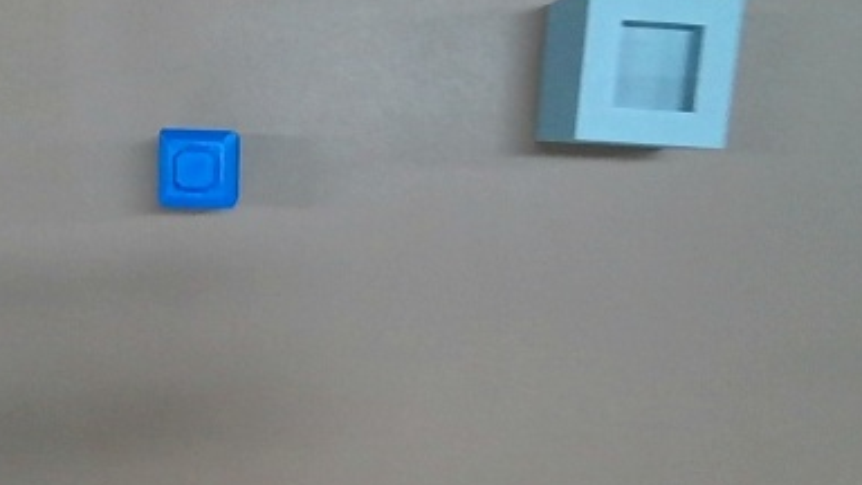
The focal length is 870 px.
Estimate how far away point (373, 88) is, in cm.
57.7
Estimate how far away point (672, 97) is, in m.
0.519
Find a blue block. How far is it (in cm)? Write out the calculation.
Pixel: (640, 59)
Edges: (544, 59), (734, 72)
Apparent size = √((734 − 544)² + (72 − 59)²) = 190 px
Real size ≈ 11.4 cm
Depth = focal length × real size ÷ apparent size = 870 × 11.4 ÷ 190 = 52.2 cm
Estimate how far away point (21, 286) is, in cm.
58.9
